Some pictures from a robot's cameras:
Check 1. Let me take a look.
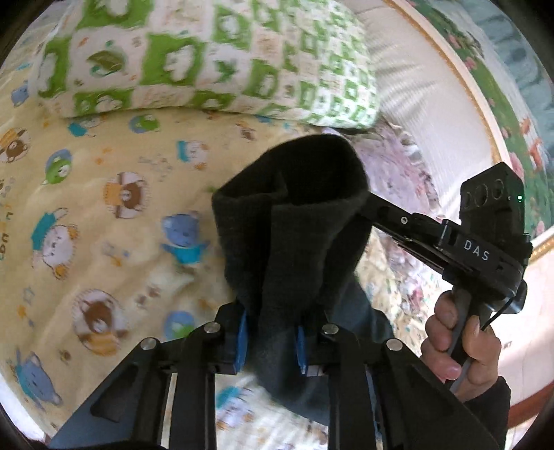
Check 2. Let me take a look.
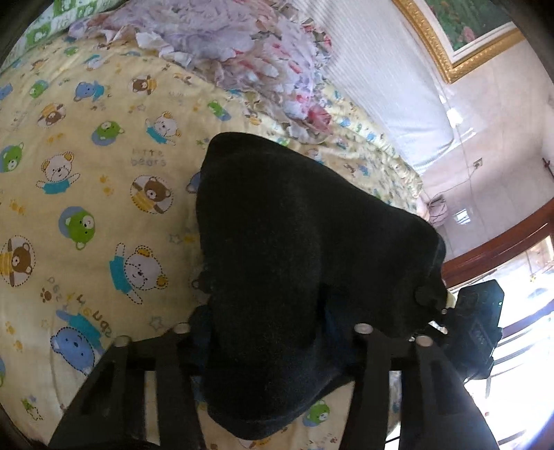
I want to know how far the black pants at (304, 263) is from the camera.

approx. 3.9 inches

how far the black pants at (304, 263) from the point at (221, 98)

approx. 8.0 inches

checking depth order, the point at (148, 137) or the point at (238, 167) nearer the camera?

the point at (238, 167)

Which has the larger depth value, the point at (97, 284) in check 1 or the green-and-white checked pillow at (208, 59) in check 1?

the green-and-white checked pillow at (208, 59) in check 1

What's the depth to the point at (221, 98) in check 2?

approx. 7.8 inches

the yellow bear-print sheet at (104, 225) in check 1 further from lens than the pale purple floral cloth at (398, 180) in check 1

no

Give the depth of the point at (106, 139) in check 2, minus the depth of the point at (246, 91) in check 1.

-2.1 inches

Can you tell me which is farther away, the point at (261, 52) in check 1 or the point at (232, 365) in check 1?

the point at (261, 52) in check 1

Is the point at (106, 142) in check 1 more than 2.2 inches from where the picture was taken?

yes

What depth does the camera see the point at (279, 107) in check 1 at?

approx. 8.7 inches

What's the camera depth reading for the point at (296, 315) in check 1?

approx. 3.7 inches

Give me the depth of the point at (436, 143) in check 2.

approx. 24.1 inches

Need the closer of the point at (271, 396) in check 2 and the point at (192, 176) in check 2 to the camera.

the point at (271, 396) in check 2

